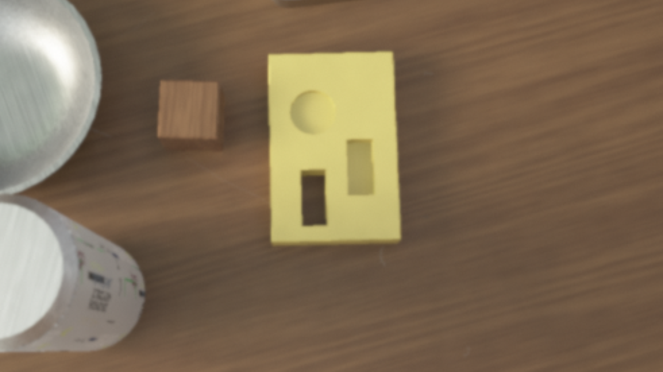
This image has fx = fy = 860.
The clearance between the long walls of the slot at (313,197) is 1.2 centimeters.
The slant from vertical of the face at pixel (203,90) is 90 deg.
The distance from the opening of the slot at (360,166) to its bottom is 0.8 centimeters.
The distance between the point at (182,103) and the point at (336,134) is 7.5 centimeters.
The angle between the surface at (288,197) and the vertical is 90 deg.
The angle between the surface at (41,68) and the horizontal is 0 deg.
